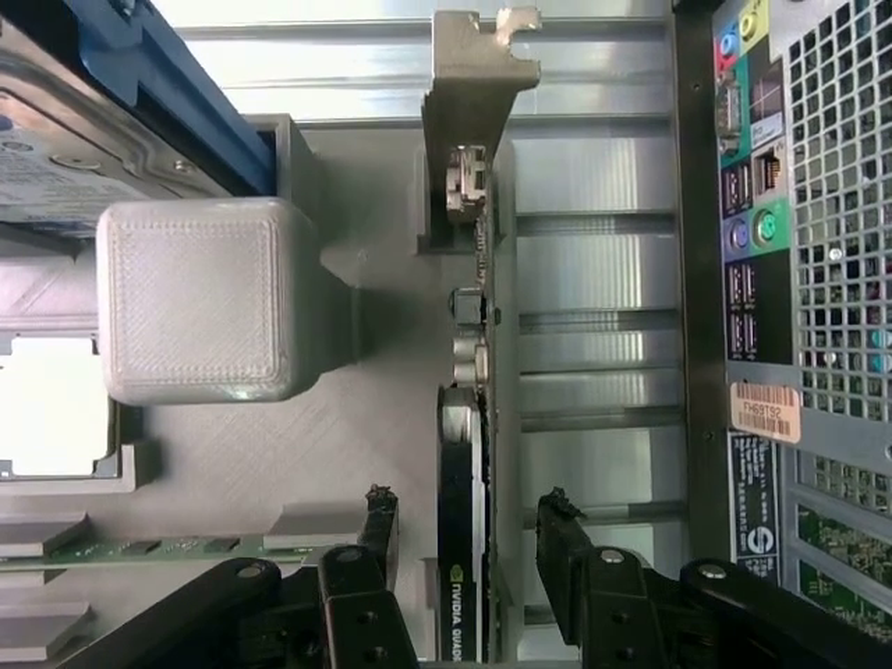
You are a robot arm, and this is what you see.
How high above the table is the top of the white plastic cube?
5.6 inches
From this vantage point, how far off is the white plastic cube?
2.9 inches
